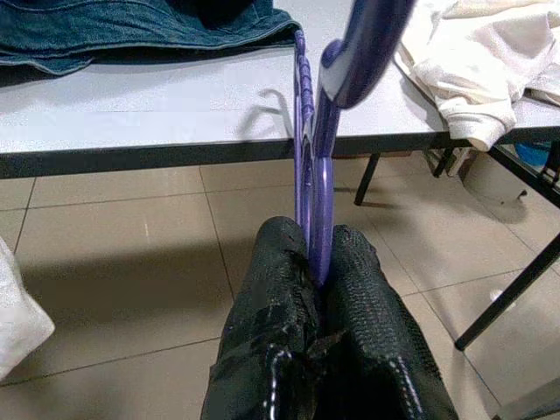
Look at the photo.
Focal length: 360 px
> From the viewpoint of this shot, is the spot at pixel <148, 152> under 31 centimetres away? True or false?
true
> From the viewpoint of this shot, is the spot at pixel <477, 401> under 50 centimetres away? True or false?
false
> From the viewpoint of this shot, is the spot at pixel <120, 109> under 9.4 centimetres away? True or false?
false
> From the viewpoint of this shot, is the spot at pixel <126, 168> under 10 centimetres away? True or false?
false
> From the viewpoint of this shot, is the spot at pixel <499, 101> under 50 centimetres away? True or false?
true
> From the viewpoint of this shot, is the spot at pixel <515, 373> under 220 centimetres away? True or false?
true
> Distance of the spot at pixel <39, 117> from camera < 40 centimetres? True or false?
true
